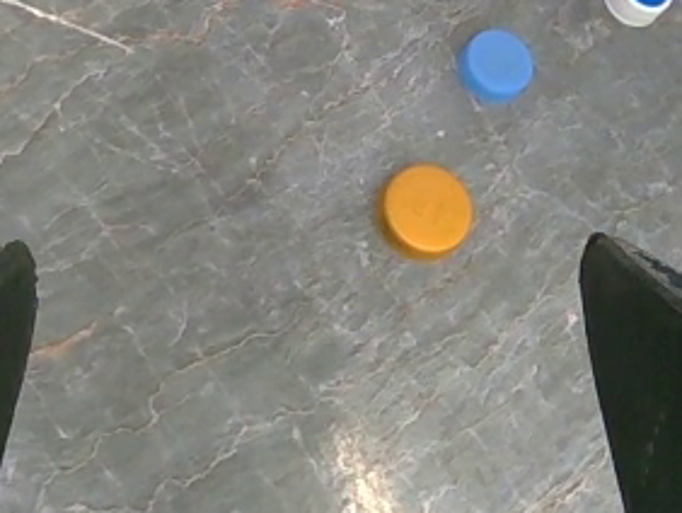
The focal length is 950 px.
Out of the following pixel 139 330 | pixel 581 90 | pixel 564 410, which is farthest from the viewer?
pixel 581 90

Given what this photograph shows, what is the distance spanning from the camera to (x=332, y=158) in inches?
15.78

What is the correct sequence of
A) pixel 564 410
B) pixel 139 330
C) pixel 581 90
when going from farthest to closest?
pixel 581 90 → pixel 564 410 → pixel 139 330

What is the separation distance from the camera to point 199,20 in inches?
15.76

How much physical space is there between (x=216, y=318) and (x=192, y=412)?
0.037 m

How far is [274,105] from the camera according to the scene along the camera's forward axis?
0.400m

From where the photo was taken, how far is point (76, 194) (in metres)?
0.369

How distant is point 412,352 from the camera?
1.276 ft

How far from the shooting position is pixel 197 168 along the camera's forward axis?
1.261ft

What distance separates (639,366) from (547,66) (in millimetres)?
335

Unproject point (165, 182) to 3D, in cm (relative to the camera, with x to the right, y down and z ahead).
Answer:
(-7.1, -3.0, 38.0)

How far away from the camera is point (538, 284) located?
41.1 cm

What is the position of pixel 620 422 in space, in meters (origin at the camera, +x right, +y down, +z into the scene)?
(0.039, 0.023, 0.136)

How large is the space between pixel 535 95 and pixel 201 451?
21.7cm

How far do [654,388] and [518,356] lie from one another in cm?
28.1

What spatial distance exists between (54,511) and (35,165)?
0.422 feet

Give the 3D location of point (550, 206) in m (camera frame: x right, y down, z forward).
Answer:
(0.092, -0.023, 0.422)

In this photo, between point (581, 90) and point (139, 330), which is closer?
point (139, 330)

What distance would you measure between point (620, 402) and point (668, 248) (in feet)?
1.040

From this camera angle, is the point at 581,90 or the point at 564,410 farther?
the point at 581,90

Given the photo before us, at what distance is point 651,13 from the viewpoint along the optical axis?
1.481 feet

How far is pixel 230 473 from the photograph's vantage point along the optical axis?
35.9 centimetres
